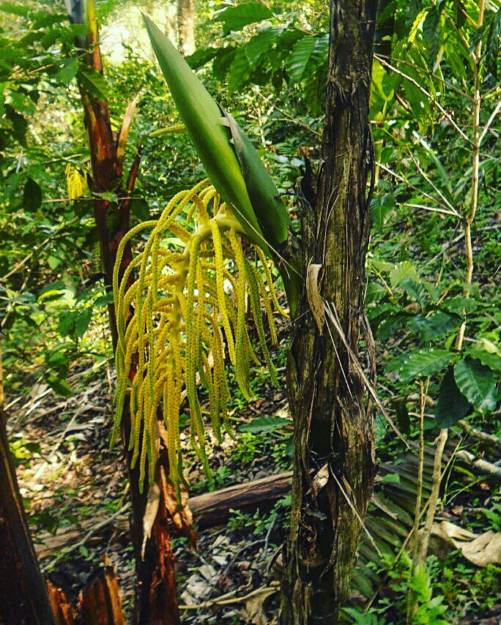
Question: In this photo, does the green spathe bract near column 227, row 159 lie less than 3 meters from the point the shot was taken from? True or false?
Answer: True.

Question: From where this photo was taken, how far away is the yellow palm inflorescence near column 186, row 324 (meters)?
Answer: 1.316 meters.

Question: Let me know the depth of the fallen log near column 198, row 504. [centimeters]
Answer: 278.1 centimeters.

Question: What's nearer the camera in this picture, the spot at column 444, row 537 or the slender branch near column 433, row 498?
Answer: The slender branch near column 433, row 498.

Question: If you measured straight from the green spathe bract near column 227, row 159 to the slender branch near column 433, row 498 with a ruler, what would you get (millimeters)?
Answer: 1003 millimeters.

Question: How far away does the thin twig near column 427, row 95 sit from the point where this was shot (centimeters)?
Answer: 175.7 centimeters.

